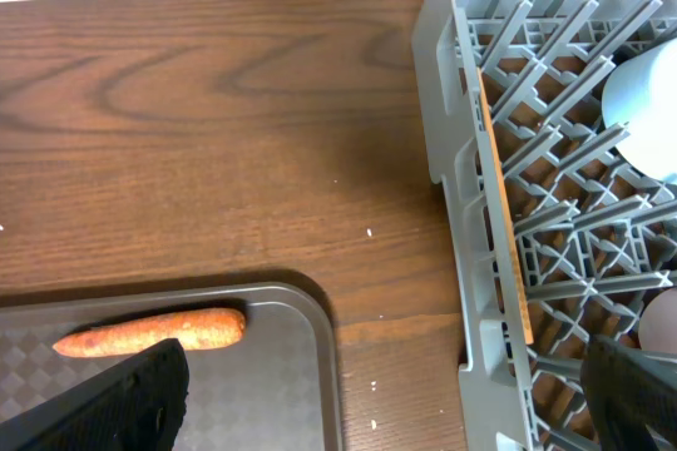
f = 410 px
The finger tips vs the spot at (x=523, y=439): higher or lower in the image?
In the image, the finger tips appear higher than the spot at (x=523, y=439).
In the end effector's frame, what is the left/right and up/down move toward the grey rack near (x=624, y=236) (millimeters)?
Go 213 mm to the right and 83 mm down.
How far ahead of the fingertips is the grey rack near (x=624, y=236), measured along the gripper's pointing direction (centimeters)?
24.1 cm more.
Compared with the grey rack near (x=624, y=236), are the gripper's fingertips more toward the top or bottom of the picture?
The gripper's fingertips are closer to the bottom edge than the grey rack near (x=624, y=236).
